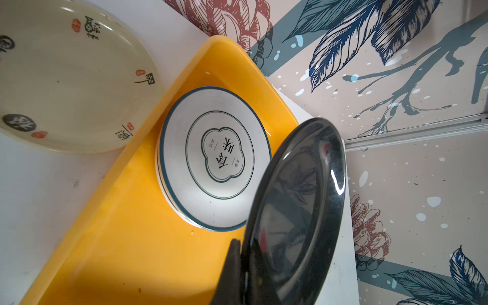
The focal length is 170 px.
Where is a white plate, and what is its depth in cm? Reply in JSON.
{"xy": [214, 150], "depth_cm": 23.2}
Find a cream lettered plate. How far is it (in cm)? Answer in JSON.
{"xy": [82, 86], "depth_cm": 18.2}
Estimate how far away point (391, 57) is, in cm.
37.3
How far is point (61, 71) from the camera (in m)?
0.17
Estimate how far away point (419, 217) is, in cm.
57.7
